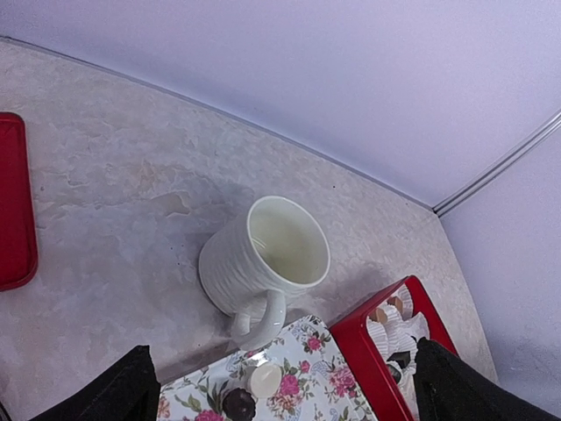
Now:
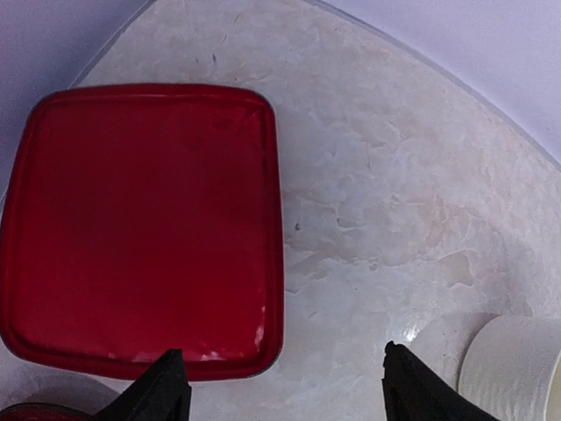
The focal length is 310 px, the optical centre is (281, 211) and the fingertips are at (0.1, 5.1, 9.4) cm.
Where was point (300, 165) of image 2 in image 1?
[42, 153]
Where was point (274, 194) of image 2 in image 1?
[25, 170]
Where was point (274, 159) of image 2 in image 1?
[25, 150]
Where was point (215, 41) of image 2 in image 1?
out of view
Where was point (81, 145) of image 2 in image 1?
out of view
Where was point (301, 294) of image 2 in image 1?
[49, 228]
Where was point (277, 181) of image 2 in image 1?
[26, 162]
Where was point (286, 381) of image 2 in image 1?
[50, 292]
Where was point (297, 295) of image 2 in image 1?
[46, 229]
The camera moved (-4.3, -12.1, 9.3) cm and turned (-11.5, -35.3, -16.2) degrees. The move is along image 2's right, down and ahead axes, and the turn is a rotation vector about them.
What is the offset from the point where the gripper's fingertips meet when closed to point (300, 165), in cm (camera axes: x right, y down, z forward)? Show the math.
Match in image 1: (42, 153)
Lens distortion: too large to triangulate
Estimated depth ≈ 20.8 cm
Right of the camera = (x - centre x) × depth / focal length = (300 - 281) × 20.8 / 310 = 1.3 cm
Down from the camera = (y - centre y) × depth / focal length = (165 - 211) × 20.8 / 310 = -3.1 cm
Offset = (right, down, depth) - fingertips = (1.3, -3.1, 20.8) - (0.1, 5.1, 9.4) = (1.2, -8.2, 11.4) cm
If I closed now, would that point be between the fingertips? no
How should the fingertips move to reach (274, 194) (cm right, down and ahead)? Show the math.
Match in image 1: (25, 170)
Lens distortion: too large to triangulate
Estimated depth ≈ 19.2 cm
Right of the camera = (x - centre x) × depth / focal length = (274 - 281) × 19.2 / 310 = -0.4 cm
Down from the camera = (y - centre y) × depth / focal length = (194 - 211) × 19.2 / 310 = -1.1 cm
Offset = (right, down, depth) - fingertips = (-0.4, -1.1, 19.2) - (0.1, 5.1, 9.4) = (-0.5, -6.2, 9.8) cm
If I closed now, would that point be between the fingertips? no
